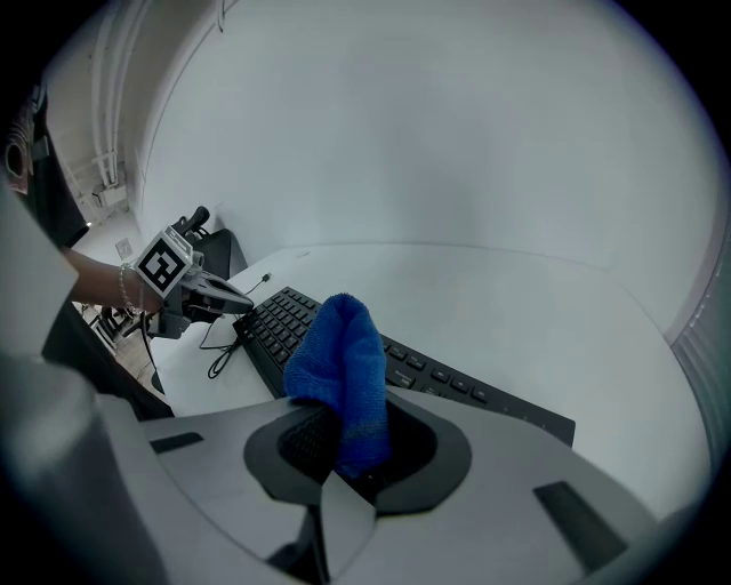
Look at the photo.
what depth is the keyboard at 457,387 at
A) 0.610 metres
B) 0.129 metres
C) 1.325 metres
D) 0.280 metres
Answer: B
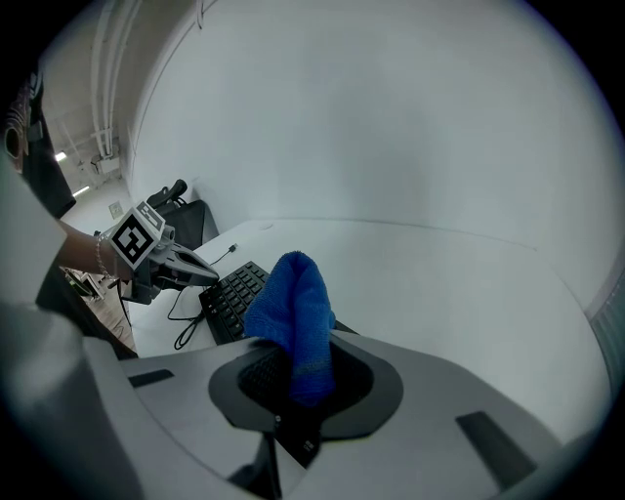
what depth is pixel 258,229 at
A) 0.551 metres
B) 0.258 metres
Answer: A
